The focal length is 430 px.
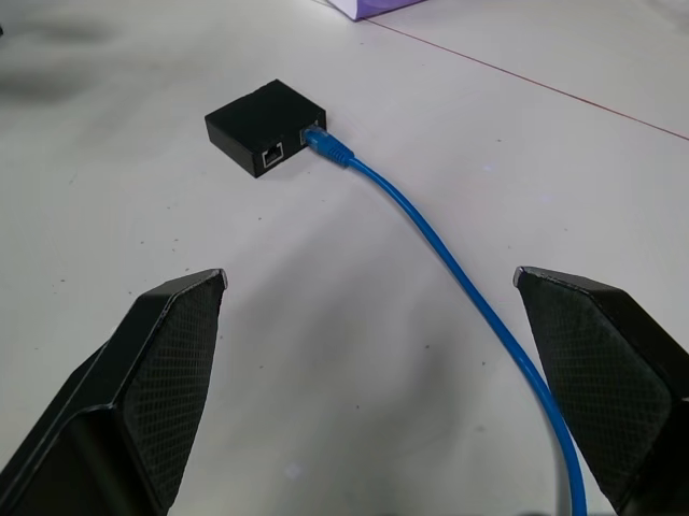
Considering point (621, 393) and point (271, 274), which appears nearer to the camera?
point (621, 393)

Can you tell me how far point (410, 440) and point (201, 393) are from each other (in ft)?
0.290

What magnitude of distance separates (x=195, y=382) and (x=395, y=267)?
4.67 inches

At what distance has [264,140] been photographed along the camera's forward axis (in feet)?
0.684

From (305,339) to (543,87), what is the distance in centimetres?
22.5

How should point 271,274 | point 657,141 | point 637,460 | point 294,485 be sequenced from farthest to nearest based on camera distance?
point 657,141 → point 271,274 → point 294,485 → point 637,460

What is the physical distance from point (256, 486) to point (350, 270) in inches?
3.51

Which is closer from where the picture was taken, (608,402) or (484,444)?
(608,402)

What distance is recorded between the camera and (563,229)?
0.648ft

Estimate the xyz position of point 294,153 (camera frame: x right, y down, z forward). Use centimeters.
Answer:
(-2.4, -5.4, 22.3)

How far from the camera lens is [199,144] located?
227 millimetres

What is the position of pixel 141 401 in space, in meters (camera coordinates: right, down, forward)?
(-0.029, 0.021, 0.061)

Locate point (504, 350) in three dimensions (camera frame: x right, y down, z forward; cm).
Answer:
(6.3, 3.6, 16.4)

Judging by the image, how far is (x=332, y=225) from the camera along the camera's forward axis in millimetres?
197

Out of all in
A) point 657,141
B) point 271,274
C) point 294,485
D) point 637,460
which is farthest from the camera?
point 657,141

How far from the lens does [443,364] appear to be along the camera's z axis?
0.526ft

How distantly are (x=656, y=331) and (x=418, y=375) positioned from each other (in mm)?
100

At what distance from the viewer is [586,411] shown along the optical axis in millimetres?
75

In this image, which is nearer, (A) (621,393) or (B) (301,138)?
(A) (621,393)

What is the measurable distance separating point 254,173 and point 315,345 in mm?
96

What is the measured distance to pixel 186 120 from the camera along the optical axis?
238mm

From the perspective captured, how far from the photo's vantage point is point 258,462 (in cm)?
13.5

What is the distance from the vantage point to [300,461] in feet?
0.451
